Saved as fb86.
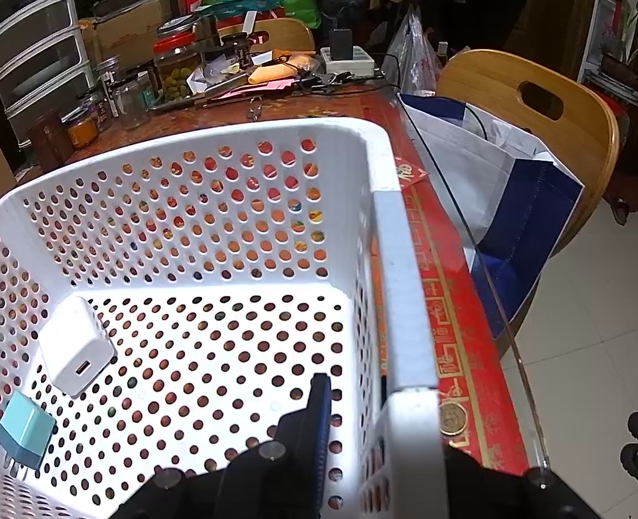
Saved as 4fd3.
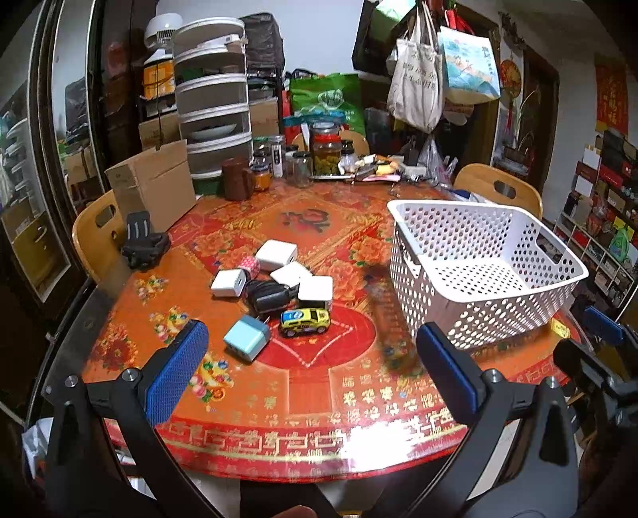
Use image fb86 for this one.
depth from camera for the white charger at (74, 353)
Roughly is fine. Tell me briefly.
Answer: I'd say 18 cm.
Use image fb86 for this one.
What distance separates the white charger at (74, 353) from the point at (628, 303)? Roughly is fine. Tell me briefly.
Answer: That's roughly 182 cm.
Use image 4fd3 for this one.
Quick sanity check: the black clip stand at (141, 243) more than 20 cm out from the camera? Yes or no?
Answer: yes
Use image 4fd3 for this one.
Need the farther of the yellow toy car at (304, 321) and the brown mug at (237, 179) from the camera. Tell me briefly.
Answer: That's the brown mug.
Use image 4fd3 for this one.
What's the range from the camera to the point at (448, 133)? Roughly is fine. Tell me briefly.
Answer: That's 102 cm.
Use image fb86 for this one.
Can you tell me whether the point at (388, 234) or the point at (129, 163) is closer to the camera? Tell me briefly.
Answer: The point at (388, 234) is closer to the camera.
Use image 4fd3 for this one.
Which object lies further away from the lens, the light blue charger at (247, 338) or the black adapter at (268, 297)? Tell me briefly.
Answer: The black adapter is the more distant one.
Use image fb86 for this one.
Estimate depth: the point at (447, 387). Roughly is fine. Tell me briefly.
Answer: The depth is 19 cm.
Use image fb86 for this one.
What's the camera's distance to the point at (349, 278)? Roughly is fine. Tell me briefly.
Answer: 22 cm, roughly.
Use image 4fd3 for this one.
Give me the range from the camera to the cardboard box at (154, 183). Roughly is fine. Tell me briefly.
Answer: Estimated at 48 cm.
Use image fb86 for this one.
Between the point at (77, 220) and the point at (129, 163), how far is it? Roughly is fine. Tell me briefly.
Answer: Close to 7 cm.
